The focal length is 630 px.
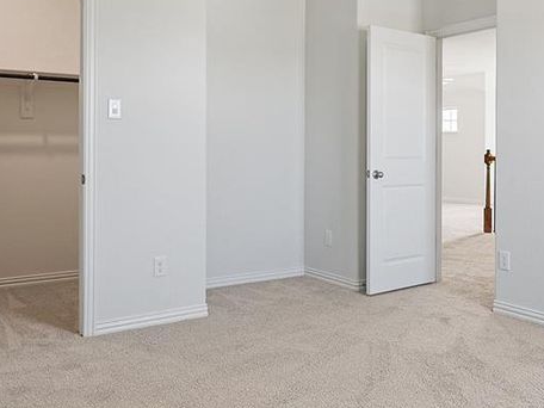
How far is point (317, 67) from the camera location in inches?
197

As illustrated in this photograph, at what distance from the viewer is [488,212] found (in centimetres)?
790

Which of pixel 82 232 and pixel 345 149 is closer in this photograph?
pixel 82 232

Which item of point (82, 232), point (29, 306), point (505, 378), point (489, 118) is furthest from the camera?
point (489, 118)

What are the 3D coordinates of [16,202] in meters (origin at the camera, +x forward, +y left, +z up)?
(4.85, 1.91, 0.02)

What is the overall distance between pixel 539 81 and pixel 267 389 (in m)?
2.36

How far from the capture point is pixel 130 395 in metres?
2.75

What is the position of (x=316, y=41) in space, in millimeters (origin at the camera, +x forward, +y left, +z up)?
(5006, -365, 1325)

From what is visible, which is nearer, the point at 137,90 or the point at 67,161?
the point at 137,90

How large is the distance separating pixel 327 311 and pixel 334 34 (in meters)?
2.16

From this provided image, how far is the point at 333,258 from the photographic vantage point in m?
4.95

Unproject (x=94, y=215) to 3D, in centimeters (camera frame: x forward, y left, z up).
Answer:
(359, 98, -6)

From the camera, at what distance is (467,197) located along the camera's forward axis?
1227 centimetres

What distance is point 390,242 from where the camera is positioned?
15.1ft

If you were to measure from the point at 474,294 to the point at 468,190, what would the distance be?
26.7 ft

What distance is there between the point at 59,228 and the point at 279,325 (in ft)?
7.10

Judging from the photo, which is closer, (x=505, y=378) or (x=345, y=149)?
(x=505, y=378)

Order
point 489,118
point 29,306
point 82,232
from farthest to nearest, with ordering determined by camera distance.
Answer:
point 489,118 > point 29,306 > point 82,232

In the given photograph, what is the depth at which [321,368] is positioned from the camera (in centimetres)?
305

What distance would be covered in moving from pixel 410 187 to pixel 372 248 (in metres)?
0.58

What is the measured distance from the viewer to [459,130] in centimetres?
1244

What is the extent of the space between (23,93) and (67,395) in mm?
2760

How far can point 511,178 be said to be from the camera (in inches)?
151
